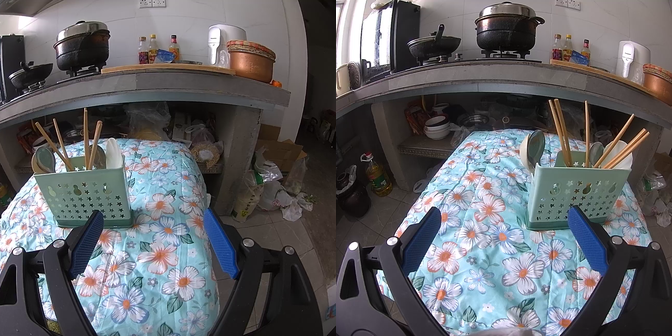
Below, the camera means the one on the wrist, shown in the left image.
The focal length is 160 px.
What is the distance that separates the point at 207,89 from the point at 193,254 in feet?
1.584

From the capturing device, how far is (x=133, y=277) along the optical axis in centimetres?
22.5

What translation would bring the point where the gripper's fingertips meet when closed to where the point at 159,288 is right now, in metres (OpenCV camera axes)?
(0.003, 0.163, 0.082)

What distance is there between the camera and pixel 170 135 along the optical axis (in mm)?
828

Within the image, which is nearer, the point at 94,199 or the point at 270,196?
the point at 94,199

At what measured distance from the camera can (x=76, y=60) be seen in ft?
1.613

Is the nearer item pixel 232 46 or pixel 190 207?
pixel 190 207

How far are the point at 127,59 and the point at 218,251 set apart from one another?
111.5 cm

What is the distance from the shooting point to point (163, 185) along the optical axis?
0.408m

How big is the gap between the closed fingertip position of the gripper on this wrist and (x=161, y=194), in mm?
256

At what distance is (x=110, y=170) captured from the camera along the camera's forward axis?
24.5 cm

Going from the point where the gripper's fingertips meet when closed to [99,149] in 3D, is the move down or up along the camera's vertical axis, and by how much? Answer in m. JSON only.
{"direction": "up", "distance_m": 0.074}

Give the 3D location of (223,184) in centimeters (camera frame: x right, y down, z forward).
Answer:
(28.9, 8.3, 78.6)

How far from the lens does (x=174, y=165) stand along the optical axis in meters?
0.481

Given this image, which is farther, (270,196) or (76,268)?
(270,196)

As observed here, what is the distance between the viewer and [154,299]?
19.3cm

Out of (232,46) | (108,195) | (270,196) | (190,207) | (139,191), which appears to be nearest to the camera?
(108,195)

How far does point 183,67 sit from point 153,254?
0.515 meters

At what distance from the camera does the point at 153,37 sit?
737 millimetres

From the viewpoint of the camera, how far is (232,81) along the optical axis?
45.9 centimetres

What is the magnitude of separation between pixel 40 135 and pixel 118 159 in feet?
3.672

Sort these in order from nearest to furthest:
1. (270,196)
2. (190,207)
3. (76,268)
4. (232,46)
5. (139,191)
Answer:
(76,268) < (190,207) < (139,191) < (232,46) < (270,196)

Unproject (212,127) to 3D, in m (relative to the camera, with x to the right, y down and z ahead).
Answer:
(0.264, -0.234, 0.888)

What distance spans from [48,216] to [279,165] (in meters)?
1.284

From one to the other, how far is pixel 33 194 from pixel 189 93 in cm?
59.9

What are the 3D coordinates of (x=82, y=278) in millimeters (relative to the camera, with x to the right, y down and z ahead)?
(-150, 202, 205)

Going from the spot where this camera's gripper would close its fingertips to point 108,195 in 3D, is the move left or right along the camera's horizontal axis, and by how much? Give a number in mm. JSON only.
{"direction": "left", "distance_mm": 96}
